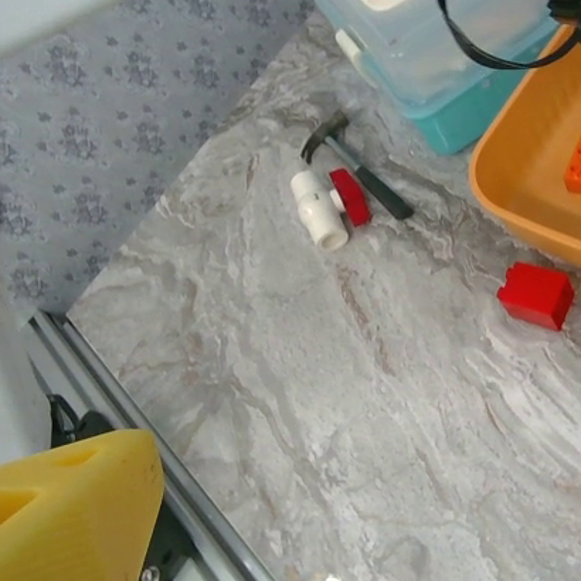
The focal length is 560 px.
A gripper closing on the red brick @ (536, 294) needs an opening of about 4.7 centimeters.
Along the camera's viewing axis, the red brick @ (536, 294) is 37.5 centimeters out.
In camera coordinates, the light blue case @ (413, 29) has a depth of 42.0 centimeters.
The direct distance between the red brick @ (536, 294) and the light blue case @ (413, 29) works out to 21.8 centimeters.
